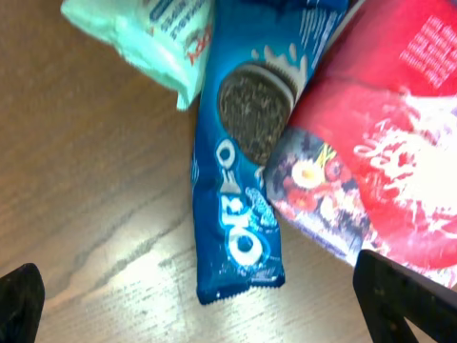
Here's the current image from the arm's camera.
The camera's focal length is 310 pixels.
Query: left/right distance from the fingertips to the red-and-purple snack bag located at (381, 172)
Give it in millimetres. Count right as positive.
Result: 89
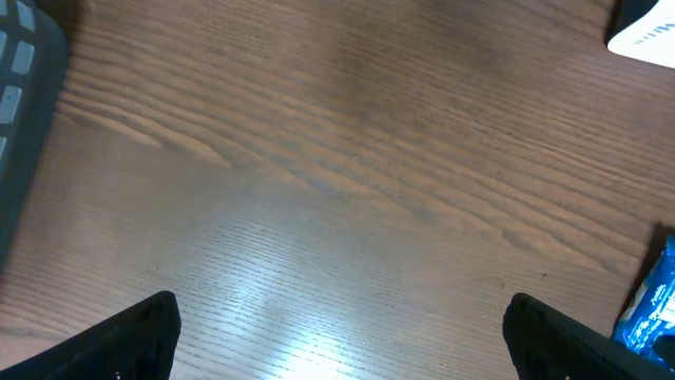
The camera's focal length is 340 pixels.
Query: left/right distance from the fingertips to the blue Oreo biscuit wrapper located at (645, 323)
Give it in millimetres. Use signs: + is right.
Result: 265
